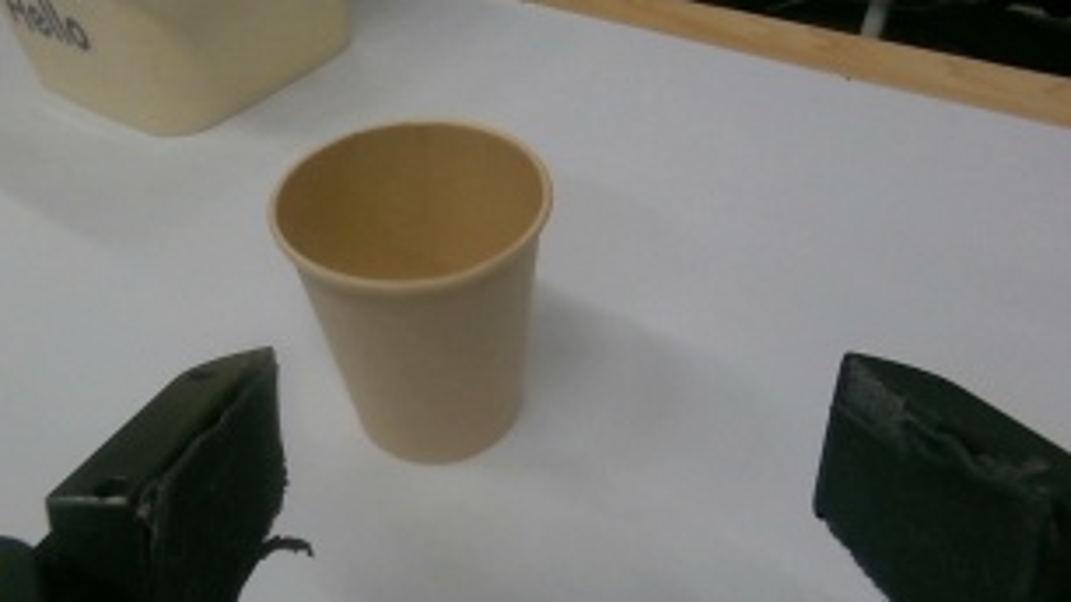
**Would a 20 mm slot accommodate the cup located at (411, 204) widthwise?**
No.

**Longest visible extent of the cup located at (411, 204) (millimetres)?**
Roughly 96 mm.

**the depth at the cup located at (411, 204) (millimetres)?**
Roughly 236 mm.

